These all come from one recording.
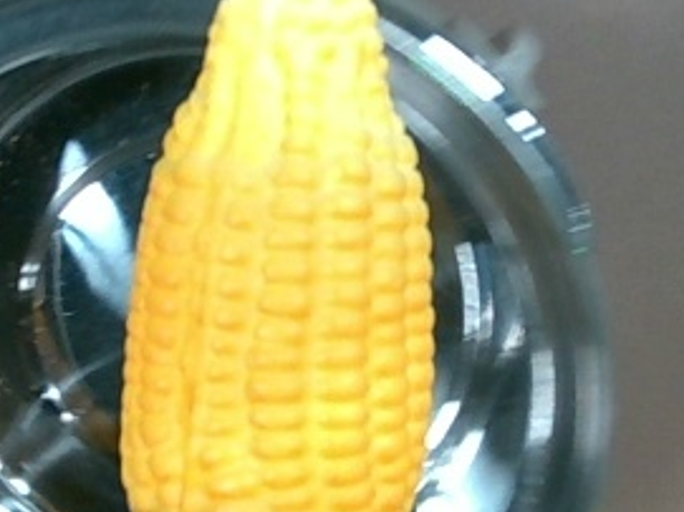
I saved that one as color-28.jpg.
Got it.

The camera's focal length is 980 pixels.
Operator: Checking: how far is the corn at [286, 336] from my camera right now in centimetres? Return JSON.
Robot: {"answer_cm": 14}
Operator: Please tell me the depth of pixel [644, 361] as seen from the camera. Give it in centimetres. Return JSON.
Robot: {"answer_cm": 39}
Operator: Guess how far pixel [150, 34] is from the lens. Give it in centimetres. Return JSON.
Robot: {"answer_cm": 23}
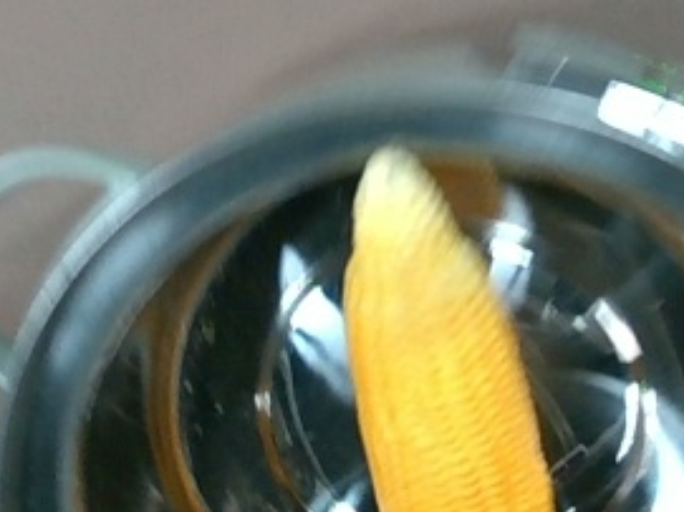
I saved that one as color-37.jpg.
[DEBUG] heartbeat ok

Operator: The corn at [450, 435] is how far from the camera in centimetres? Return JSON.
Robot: {"answer_cm": 25}
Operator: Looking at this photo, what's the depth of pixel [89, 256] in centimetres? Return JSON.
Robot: {"answer_cm": 25}
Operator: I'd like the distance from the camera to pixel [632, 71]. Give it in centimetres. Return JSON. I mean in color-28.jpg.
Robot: {"answer_cm": 36}
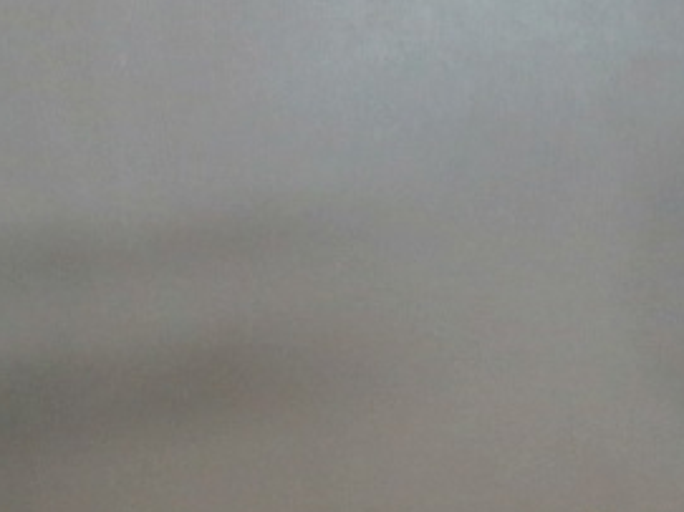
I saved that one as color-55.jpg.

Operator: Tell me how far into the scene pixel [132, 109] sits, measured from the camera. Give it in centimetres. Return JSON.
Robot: {"answer_cm": 59}
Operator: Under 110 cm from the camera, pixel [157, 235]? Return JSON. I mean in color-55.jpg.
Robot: {"answer": true}
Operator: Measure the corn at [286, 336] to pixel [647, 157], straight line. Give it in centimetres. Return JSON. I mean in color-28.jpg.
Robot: {"answer_cm": 27}
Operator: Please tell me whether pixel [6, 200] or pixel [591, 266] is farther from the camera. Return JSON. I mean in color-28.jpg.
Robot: {"answer": "pixel [6, 200]"}
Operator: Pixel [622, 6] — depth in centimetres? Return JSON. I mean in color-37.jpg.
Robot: {"answer_cm": 33}
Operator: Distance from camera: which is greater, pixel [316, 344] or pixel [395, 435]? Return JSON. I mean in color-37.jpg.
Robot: {"answer": "pixel [316, 344]"}
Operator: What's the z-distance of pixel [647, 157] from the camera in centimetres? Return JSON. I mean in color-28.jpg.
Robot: {"answer_cm": 37}
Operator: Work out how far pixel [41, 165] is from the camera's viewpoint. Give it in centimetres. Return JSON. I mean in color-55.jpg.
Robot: {"answer_cm": 60}
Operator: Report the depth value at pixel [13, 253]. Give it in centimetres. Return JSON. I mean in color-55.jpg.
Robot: {"answer_cm": 61}
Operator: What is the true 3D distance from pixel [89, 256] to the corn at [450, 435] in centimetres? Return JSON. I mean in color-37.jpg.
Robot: {"answer_cm": 10}
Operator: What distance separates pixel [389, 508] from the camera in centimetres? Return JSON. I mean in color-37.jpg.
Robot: {"answer_cm": 27}
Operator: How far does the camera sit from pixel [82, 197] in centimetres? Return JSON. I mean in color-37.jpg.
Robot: {"answer_cm": 38}
